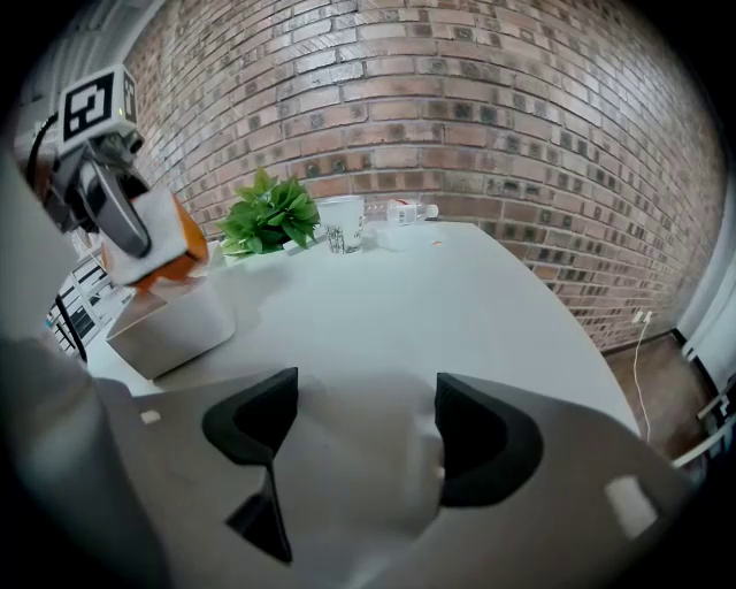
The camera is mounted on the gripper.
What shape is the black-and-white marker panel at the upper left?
The marker panel is square.
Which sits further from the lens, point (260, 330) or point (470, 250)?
point (470, 250)
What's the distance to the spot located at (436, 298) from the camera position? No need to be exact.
7 in
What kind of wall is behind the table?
It is a brick wall.
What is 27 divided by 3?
27 divided by 3 is 9.
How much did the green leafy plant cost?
I can't tell the plant's price from the photo.
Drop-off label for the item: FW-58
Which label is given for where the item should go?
FW-58
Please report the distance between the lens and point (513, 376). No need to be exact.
4 in
